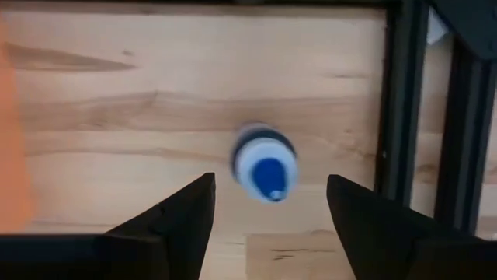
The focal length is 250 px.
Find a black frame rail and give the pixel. 400,117
